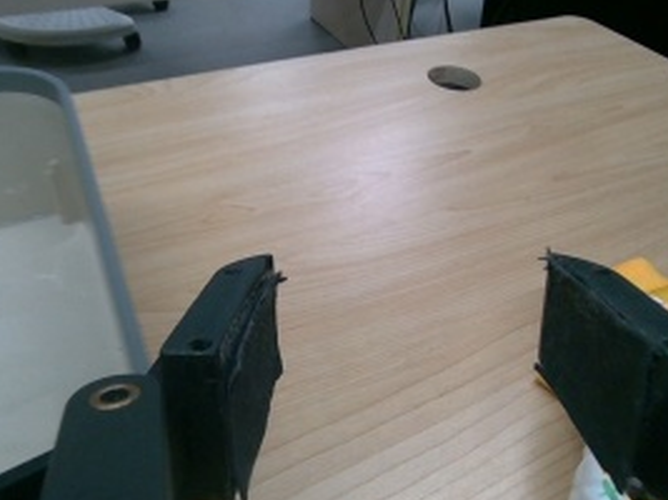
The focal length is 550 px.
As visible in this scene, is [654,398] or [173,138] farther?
[173,138]

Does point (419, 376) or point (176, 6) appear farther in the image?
point (176, 6)

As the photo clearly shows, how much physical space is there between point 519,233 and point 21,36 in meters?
1.729

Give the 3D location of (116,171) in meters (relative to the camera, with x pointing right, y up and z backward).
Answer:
(-0.143, 0.052, -0.364)

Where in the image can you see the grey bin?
(91,216)

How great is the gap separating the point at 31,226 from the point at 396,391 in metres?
0.228

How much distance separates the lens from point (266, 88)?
45.9 cm

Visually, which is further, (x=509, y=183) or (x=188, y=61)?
(x=188, y=61)

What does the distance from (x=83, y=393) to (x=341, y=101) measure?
41.0cm

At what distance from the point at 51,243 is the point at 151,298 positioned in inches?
2.87

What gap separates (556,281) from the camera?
9.2 centimetres

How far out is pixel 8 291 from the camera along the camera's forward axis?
0.930 ft

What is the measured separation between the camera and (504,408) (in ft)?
0.813

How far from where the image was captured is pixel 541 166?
1.305 feet

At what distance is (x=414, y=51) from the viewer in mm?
530

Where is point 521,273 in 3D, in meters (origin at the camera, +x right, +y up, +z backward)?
(0.110, -0.014, -0.314)

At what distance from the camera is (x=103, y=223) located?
7.88 inches

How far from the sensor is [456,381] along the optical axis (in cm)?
25.8
